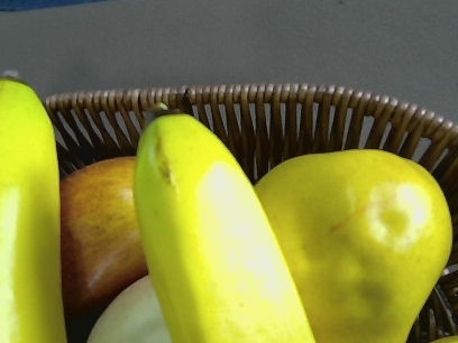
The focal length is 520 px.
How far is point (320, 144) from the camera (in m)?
0.209
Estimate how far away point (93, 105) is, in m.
0.217
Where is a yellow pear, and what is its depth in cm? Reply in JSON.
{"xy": [359, 244], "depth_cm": 15.1}
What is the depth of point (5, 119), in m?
0.174
